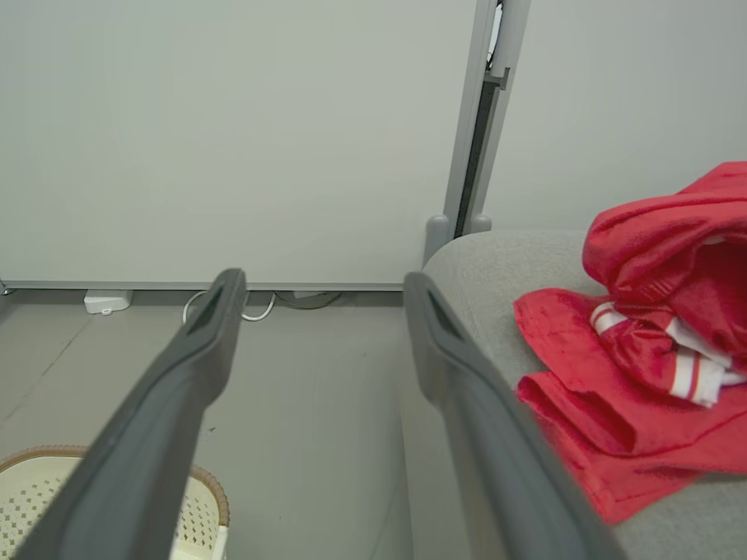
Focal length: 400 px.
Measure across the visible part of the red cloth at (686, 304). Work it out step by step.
Physical span ≈ 17.1 cm
Opposite edges: (656, 197), (733, 472)
Span in pixels = √((733 − 656)² + (472 − 197)²) = 286 px
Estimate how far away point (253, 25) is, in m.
0.591
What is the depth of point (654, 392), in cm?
25.0
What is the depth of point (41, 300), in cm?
91.8
